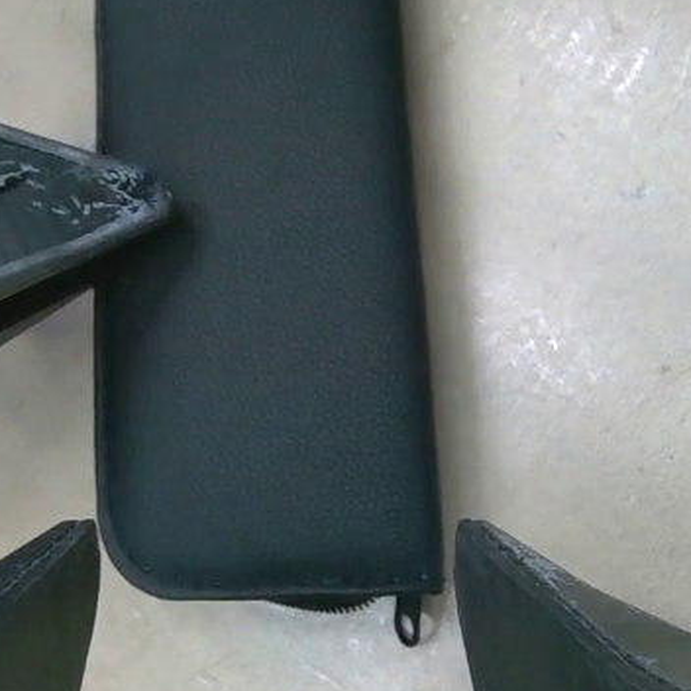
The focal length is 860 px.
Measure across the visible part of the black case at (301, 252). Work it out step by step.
True size ≈ 8.1 cm
Opposite edges: (121, 258), (419, 249)
Apparent size = √((419 - 121)² + (258 - 249)²) = 298 px
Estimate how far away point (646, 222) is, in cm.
20.3
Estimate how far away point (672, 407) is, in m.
0.194
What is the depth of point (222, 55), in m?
0.234
